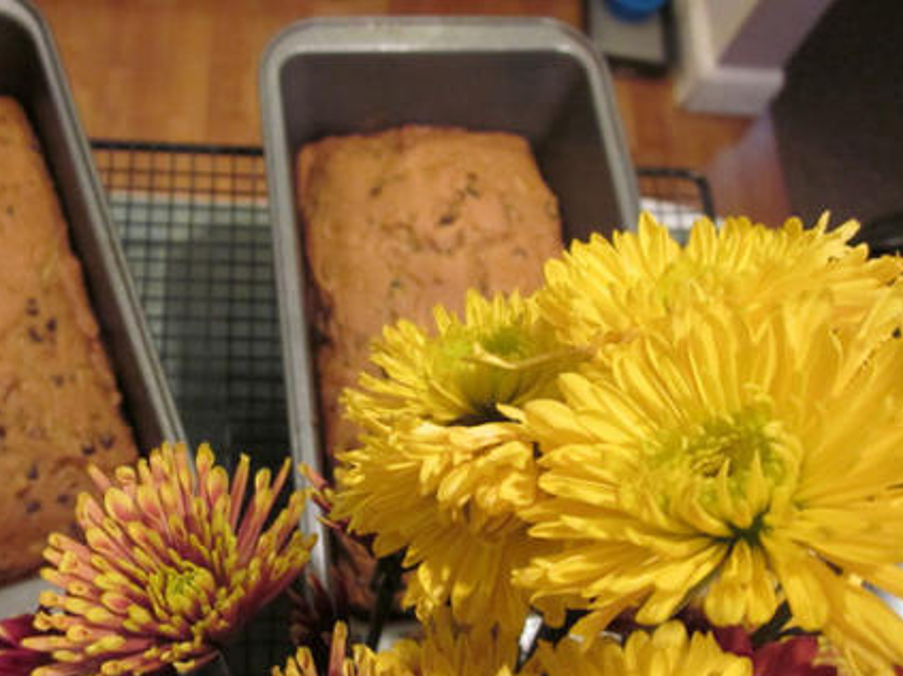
The real width of the gray loaf pan at (451, 94) is roughly 137 mm.
The width across the loaf of bread at (408, 250) works out to 108 mm.
Along the camera's viewing axis, the maroon chrysanthemum at (165, 568) is 290 mm out.
Along the camera's viewing axis, the loaf of bread at (408, 250) is 556 mm out.
